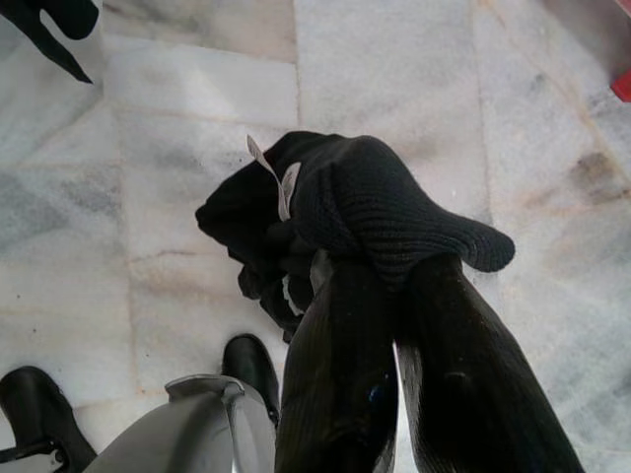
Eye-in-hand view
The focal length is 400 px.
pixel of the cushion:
Not in the image.
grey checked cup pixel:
Not in view.
estimated 3D distance, pixel (x=532, y=266) to pixel (x=238, y=115) (centimeters):
58
